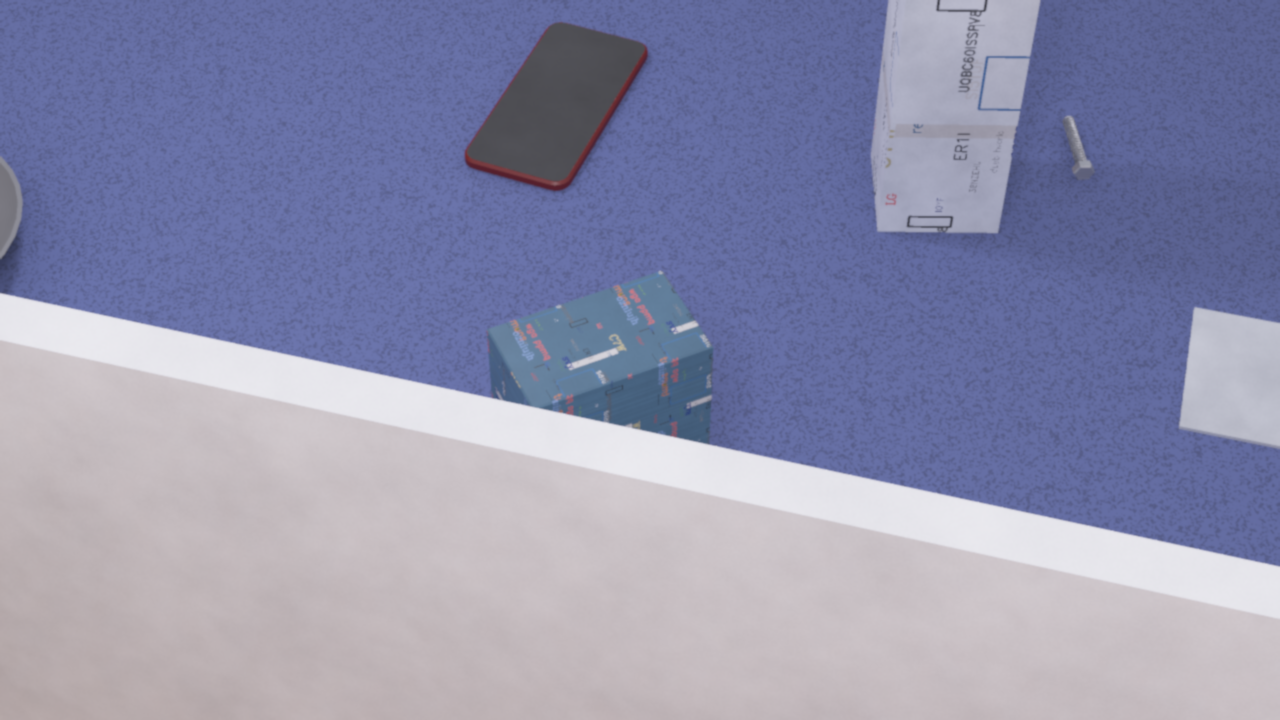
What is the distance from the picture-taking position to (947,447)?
47.53 inches

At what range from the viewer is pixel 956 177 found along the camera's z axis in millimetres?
1290

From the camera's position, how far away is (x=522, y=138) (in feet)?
4.50

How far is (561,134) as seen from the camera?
4.513 ft

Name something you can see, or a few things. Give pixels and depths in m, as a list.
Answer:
- bolt (1077, 151): 1.363 m

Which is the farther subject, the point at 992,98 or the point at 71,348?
the point at 992,98

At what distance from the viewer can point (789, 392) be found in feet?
4.05

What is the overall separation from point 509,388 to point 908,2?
344mm

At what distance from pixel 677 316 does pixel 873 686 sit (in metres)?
0.36

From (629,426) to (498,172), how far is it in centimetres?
35.3

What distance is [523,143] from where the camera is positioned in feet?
4.49

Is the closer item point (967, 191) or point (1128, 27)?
point (967, 191)

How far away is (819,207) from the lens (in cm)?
134.1

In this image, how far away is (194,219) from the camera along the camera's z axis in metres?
1.33

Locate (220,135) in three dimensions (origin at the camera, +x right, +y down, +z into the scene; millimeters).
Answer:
(-280, -150, 1387)

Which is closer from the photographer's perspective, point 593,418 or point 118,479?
point 118,479

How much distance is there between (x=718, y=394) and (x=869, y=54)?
33.3cm

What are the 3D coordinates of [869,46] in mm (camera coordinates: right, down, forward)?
(160, -219, 1450)
